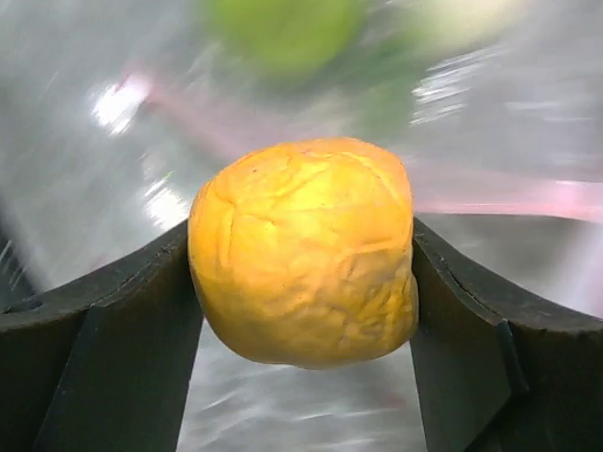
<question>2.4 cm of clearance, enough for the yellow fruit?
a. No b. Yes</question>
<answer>a</answer>
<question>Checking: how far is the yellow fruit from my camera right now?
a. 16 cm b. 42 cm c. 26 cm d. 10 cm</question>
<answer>d</answer>
